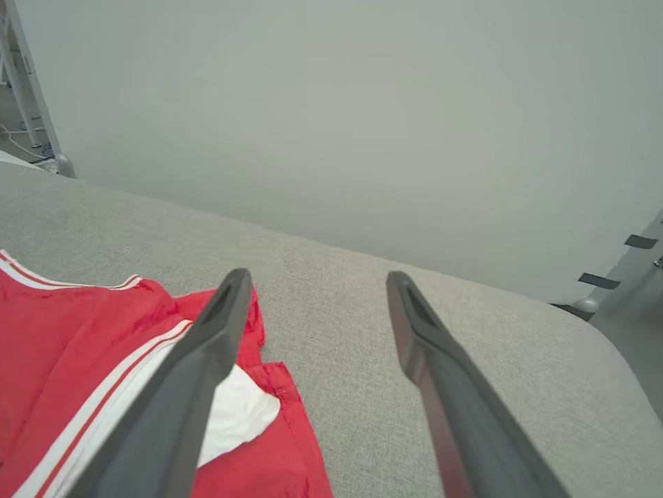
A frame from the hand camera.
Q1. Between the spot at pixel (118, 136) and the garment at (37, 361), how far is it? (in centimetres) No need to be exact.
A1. 62 centimeters.

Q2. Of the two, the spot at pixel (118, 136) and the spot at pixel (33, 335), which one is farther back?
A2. The spot at pixel (118, 136).

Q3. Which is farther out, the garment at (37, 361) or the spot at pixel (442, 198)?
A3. The spot at pixel (442, 198).

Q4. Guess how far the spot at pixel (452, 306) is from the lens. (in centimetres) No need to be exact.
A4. 40 centimeters.

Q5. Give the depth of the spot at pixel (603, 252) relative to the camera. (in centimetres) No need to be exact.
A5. 60 centimeters.

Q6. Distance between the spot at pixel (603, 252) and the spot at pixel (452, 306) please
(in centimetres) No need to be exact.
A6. 39 centimeters.

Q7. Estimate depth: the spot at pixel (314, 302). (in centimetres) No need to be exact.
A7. 36 centimeters.

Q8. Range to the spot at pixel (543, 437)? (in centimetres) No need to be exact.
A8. 29 centimeters.

